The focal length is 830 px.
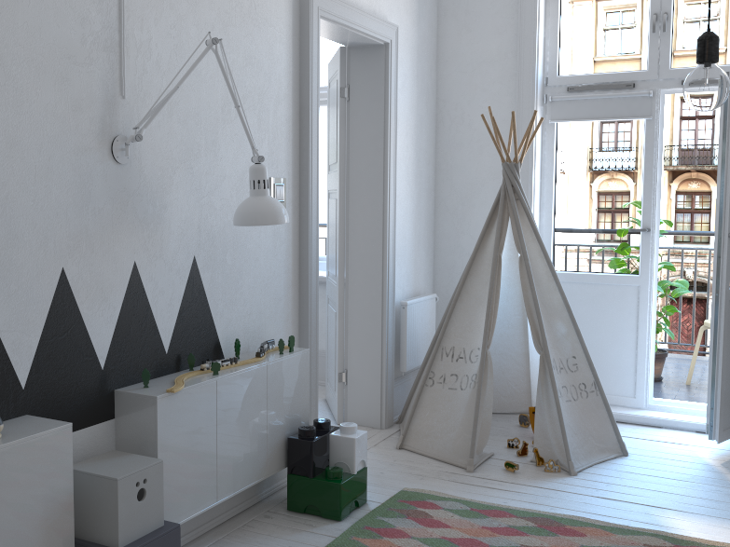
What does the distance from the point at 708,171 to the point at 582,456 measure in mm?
23447

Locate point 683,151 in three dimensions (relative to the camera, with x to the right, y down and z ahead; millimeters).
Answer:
(9644, -3701, 25486)

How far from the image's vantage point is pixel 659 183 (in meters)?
4.73

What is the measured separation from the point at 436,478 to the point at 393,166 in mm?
1662

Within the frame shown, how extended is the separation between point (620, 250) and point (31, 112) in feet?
11.5

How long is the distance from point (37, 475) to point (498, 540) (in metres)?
1.68

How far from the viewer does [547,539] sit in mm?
3066

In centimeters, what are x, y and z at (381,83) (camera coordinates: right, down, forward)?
(9, -100, 435)

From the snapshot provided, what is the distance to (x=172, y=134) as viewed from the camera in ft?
9.32

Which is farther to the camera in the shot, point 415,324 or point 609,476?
point 415,324

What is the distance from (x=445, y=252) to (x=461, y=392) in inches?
50.1

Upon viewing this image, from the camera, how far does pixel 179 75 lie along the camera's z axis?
113 inches

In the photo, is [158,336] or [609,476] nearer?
[158,336]

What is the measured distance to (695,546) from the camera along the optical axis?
119 inches

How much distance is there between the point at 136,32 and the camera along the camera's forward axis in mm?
2654

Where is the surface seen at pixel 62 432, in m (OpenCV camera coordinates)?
(-0.82, 0.43, 2.21)

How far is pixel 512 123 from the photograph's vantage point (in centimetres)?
436

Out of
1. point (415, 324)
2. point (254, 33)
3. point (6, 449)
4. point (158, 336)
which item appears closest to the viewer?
point (6, 449)

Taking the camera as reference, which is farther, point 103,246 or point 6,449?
point 103,246

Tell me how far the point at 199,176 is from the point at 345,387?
194 centimetres

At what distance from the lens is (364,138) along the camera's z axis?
174 inches

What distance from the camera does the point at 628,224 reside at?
478cm

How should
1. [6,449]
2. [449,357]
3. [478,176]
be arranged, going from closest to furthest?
[6,449]
[449,357]
[478,176]
